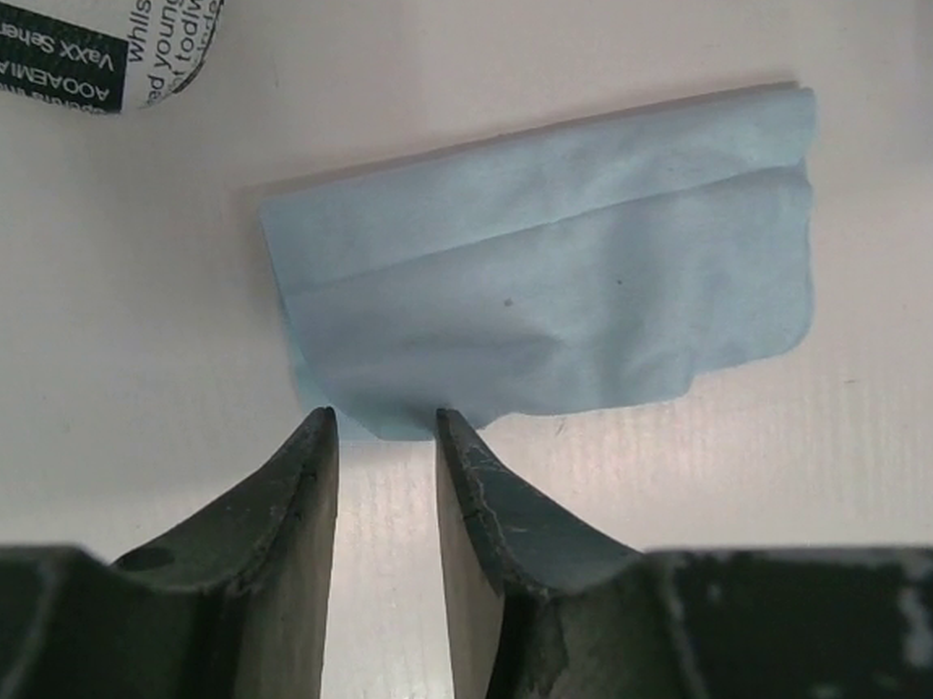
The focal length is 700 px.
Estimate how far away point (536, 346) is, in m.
0.176
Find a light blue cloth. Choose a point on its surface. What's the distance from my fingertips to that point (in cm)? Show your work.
Where the fingertips would meet: at (385, 426), depth ≈ 14.9 cm
Light blue cloth: at (539, 273), depth ≈ 17.2 cm
Ahead = object depth − fingertip depth = 17.2 − 14.9 = 2.3 cm
Right of the fingertips ≈ 3.8 cm
Down from the fingertips ≈ -3.5 cm
Total distance = √(ahead² + right² + down²) = √(2.3² + 3.8² + (-3.5)²) = 5.7 cm
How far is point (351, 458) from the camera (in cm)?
17.7
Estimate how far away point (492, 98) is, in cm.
16.3
